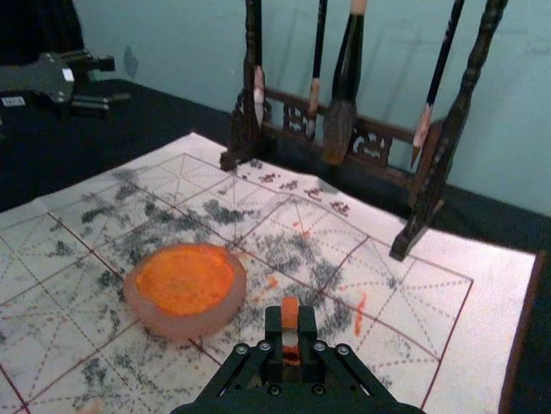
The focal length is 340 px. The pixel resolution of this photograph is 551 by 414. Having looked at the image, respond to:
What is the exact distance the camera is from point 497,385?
228 millimetres

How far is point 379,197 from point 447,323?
0.177 metres

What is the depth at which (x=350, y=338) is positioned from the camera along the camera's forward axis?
255mm

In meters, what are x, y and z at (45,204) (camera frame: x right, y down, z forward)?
(-0.267, -0.003, 0.394)

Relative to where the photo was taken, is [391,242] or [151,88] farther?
[151,88]

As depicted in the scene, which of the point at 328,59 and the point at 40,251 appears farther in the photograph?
the point at 328,59

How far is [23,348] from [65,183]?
24.4cm

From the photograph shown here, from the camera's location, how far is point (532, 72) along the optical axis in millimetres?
342

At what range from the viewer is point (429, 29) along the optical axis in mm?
382

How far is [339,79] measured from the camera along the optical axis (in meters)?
0.315

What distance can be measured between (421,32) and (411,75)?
0.048 meters

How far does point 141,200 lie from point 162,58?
1.406 ft

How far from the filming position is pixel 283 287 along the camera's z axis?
0.299 m

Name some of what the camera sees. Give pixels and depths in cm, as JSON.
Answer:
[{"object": "block", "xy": [289, 311], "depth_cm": 15.4}]

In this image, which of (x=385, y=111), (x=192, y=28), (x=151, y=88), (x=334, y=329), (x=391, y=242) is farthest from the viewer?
(x=151, y=88)

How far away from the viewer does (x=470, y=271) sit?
30.8cm

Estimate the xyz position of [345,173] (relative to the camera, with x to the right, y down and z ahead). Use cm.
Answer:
(9.6, -4.4, 45.1)

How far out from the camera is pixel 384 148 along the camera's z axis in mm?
342
